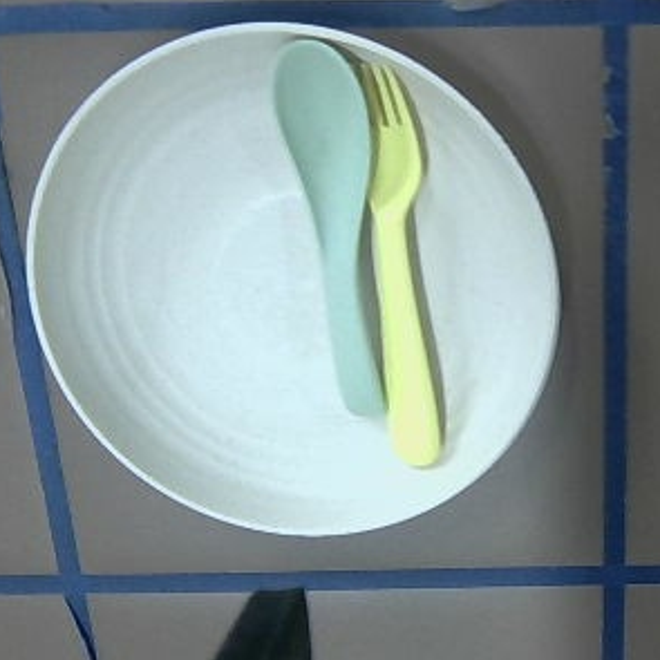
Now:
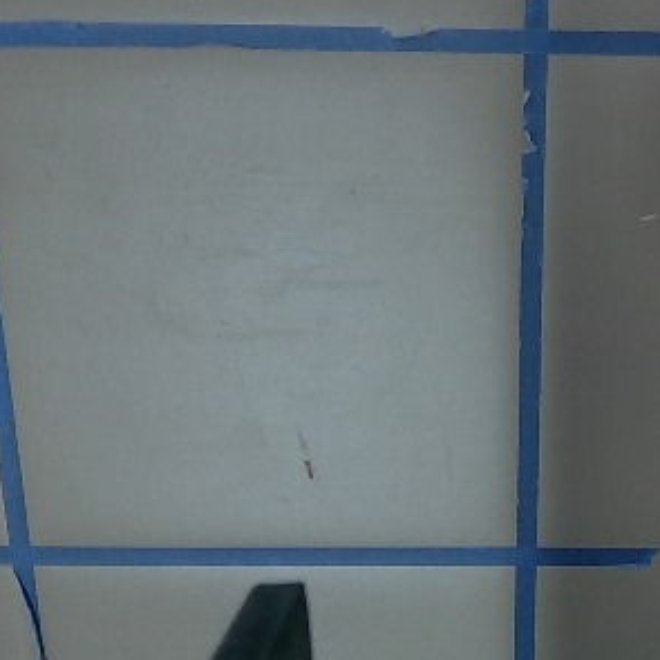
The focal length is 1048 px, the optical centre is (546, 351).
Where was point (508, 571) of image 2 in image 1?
[595, 591]
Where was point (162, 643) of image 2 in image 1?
out of view
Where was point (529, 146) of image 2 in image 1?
[611, 130]
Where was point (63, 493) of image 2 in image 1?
[112, 518]
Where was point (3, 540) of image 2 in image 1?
[52, 569]
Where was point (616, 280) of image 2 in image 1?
out of view
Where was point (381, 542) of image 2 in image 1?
[454, 562]
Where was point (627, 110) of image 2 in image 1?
out of view
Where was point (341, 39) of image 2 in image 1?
[399, 15]
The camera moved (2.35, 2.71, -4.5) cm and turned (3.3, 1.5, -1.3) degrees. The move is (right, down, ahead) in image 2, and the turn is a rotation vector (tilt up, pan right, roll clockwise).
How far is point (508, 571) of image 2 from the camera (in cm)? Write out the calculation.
In image 1: (595, 591)
Lens distortion: small
Without the rotation = (595, 591) rotated by (-3.3, -1.5, 1.3) degrees = (562, 656)
Parallax in y = 656 - 571 = 85 px
Pixels from centre = 656 - 351 = 305 px
Depth = (focal length × move down - pixels from centre × move ahead) / parallax = (1048 × 2.71 - 305 × (-4.5)) / 85 = (2840.08 - (-1372.5)) / 85 = 4212.58 / 85 = 49.6 cm
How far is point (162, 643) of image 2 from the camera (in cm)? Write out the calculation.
In image 1: out of view, so can't triangulate
Estimated depth ≈ 50.7 cm
